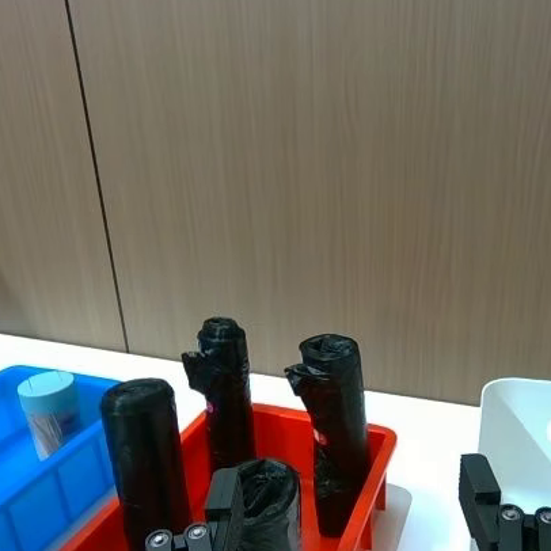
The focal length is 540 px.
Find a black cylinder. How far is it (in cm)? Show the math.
Location: (140, 417)
Edge pixels: (117, 493), (185, 483)
Size in the image = √((185 − 117)² + (493 − 483)²) = 69 px
Actual size ≈ 4.3 cm
Distance from the camera = focal length × actual size / size in the image = 540 × 4.3 / 69 = 33.7 cm
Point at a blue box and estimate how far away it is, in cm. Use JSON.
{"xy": [25, 498], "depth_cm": 39.2}
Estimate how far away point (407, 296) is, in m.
0.604
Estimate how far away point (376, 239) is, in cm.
59.1
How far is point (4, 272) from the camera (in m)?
0.770
